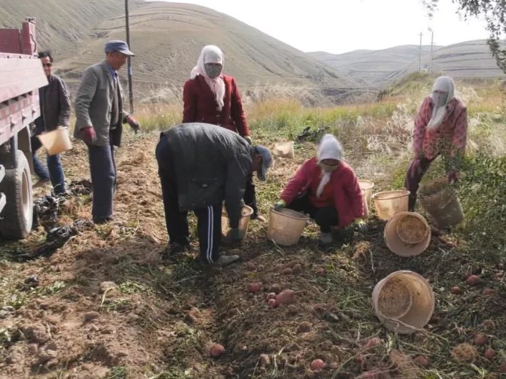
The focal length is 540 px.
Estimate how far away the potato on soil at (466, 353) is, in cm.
329.1
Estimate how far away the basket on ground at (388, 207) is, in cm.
537.9
